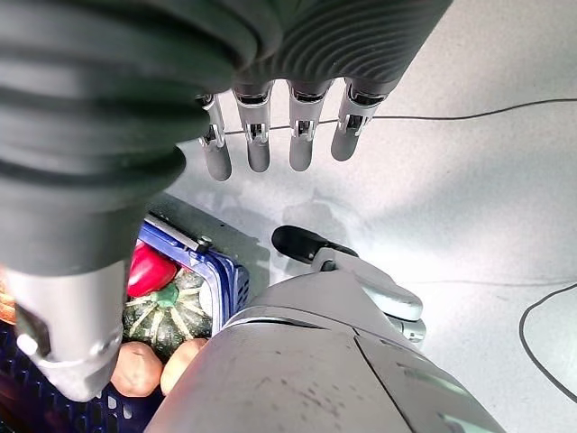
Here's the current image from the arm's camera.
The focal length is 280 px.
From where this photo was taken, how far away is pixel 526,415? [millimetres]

It's about 564 millimetres away.

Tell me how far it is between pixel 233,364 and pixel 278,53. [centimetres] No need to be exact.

approx 10 centimetres

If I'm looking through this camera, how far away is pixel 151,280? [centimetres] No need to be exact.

That's 43 centimetres.

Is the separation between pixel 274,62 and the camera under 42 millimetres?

Nope.

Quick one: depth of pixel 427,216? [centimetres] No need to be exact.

Maybe 60 centimetres.

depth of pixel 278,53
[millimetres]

The depth is 72 millimetres.

